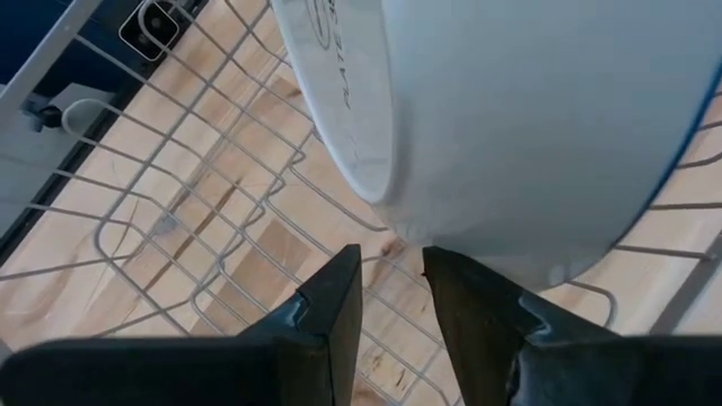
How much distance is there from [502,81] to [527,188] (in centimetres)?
2.4

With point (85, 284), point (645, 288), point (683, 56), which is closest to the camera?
point (683, 56)

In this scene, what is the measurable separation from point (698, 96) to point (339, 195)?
0.267 metres

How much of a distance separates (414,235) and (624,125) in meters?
0.055

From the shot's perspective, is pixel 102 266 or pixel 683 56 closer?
pixel 683 56

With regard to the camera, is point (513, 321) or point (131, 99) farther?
point (131, 99)

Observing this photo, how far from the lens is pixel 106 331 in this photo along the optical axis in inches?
12.79

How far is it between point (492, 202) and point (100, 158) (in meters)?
0.397

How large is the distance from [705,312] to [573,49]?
0.323 m

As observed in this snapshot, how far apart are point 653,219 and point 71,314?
1.657 feet

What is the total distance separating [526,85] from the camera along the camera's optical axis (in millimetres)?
63

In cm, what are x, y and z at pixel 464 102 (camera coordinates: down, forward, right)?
(-1.9, 6.7, 1.9)

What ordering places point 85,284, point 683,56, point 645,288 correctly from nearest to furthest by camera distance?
1. point 683,56
2. point 645,288
3. point 85,284

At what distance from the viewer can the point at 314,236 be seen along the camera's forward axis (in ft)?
1.034

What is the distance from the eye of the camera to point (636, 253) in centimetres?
28.1

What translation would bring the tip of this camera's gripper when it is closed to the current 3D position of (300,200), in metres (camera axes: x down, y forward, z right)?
(-0.023, 0.213, -0.064)

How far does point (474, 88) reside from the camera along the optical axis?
0.213ft

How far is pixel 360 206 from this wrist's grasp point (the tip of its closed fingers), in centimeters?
20.6

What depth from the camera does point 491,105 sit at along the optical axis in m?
0.066

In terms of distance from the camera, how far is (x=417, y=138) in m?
0.075

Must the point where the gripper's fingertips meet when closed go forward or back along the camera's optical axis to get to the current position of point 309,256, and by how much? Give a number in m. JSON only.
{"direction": "forward", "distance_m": 0.204}

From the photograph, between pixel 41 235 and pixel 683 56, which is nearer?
pixel 683 56

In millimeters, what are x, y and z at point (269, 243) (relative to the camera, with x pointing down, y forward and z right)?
(33, 320, -81)

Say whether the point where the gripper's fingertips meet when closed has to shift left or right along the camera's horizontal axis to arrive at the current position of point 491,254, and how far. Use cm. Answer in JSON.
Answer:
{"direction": "right", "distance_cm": 2.3}

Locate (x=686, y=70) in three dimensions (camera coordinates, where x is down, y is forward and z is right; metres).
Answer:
(-0.022, 0.060, 0.054)

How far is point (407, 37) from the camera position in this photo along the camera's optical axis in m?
0.063

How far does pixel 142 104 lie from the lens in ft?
1.168
